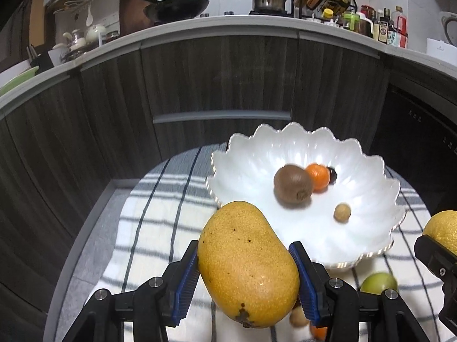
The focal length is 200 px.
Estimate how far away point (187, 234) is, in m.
0.258
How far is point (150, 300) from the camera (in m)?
0.060
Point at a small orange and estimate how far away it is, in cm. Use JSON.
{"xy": [320, 173], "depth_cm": 29.2}
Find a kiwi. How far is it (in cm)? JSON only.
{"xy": [293, 182], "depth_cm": 26.6}
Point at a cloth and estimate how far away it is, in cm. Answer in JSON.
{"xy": [167, 210], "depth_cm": 28.8}
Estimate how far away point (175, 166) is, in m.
0.374
